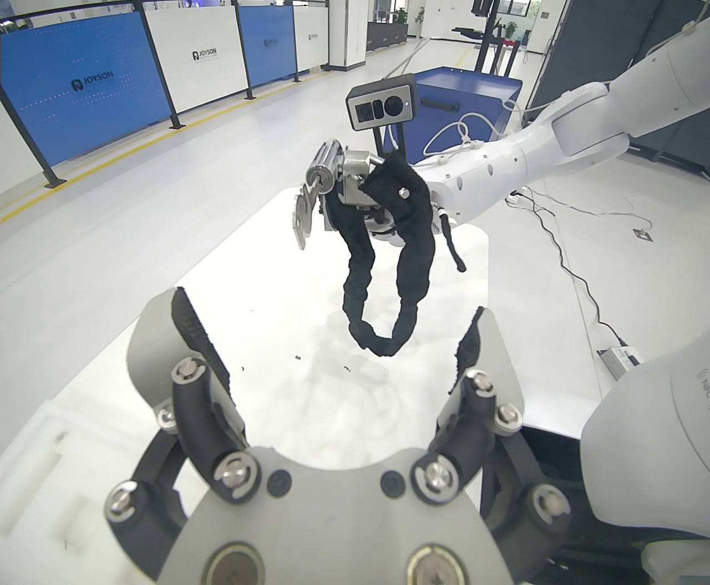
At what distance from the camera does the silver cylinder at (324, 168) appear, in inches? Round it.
6
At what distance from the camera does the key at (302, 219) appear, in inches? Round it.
5
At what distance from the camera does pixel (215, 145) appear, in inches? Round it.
102
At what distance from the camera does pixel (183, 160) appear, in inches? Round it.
93
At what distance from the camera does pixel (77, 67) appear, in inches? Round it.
75
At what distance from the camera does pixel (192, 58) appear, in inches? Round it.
111
